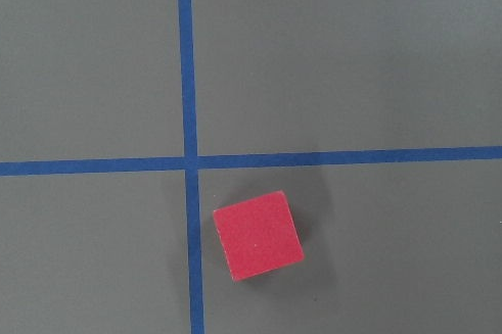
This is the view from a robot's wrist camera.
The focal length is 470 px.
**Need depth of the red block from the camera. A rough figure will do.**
31 centimetres

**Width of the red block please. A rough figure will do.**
5 centimetres

